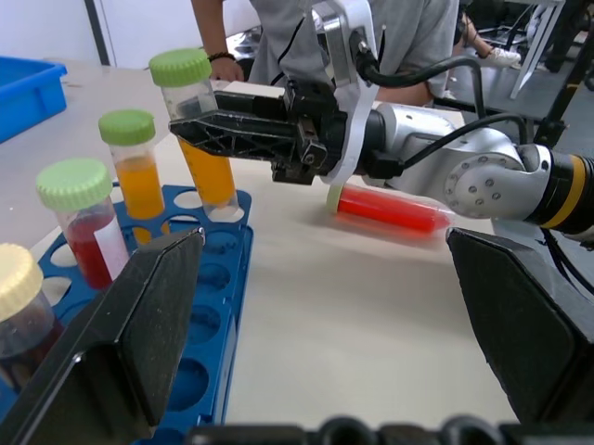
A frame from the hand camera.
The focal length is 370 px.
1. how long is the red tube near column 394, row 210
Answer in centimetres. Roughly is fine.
10 centimeters
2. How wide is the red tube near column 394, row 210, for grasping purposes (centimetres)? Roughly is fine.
3 centimeters
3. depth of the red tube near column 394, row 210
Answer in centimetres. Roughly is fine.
34 centimeters
